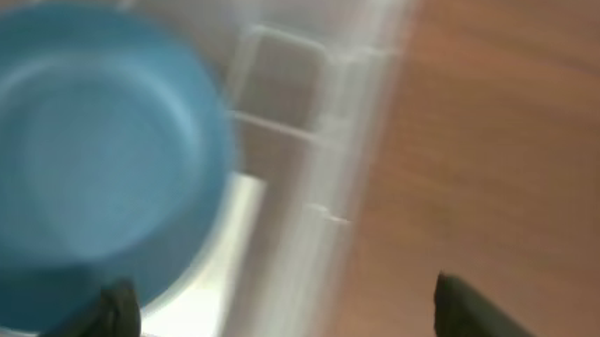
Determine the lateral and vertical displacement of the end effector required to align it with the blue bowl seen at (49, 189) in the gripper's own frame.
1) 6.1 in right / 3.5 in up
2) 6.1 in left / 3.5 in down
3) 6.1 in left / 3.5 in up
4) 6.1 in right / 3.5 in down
2)
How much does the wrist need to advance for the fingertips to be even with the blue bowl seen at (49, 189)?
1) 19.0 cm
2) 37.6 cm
1)
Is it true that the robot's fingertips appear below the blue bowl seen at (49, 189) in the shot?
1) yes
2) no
1)
